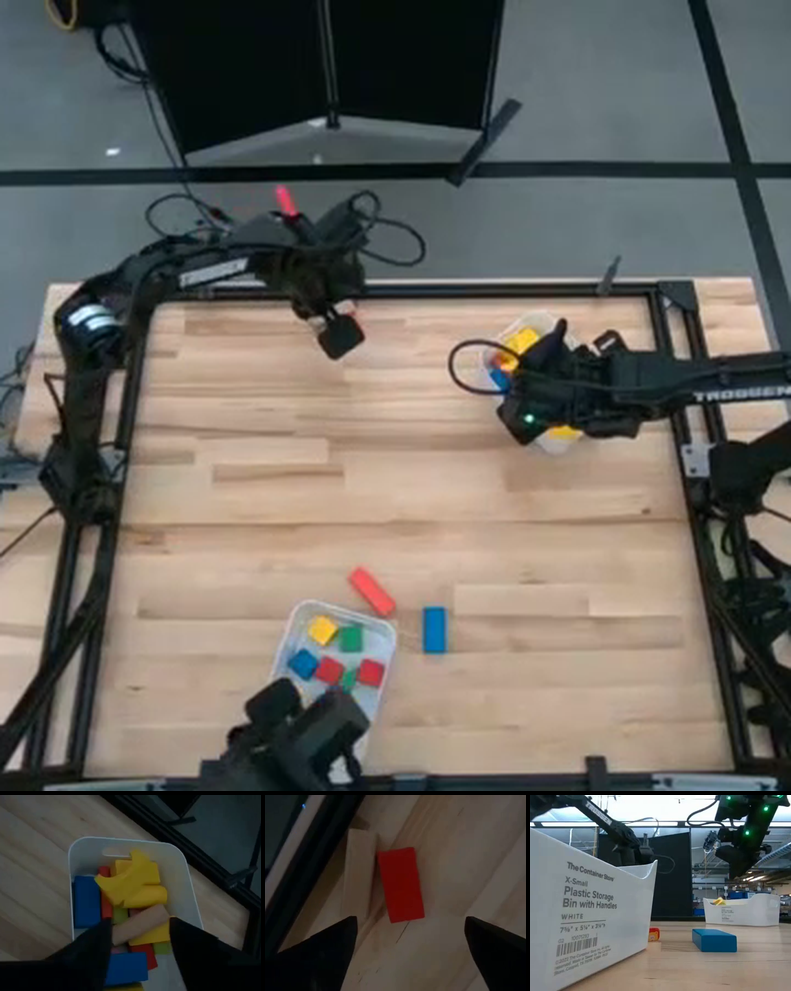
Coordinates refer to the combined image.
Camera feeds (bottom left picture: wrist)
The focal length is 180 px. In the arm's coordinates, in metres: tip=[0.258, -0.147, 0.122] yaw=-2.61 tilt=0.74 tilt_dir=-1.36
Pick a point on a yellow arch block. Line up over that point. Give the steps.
Yellow arch block: pixel (131, 879)
Spot straight below the gripper: (103, 941)
Offset right in the image ≈ 0.024 m
Offset up in the image ≈ 0.073 m
Image right, in the arm's axes = (cos(yaw), sin(yaw)) = (cos(-2.61), sin(-2.61)) = (-0.862, -0.507)
Image up, in the arm's axes = (-sin(yaw), cos(yaw)) = (0.507, -0.862)
Move = offset right × image right + offset up × image up = 0.024 × (-0.862, -0.507) + 0.073 × (0.507, -0.862) = (0.016, -0.075) m
New position = tip + move = (0.258, -0.147) + (0.016, -0.075) = (0.274, -0.222) m
Length of the move = √(0.016² + (-0.075)²) = 0.077 m
Lined up to begin with (within 0.02 m)? 0.077 ≥ 0.02, so no
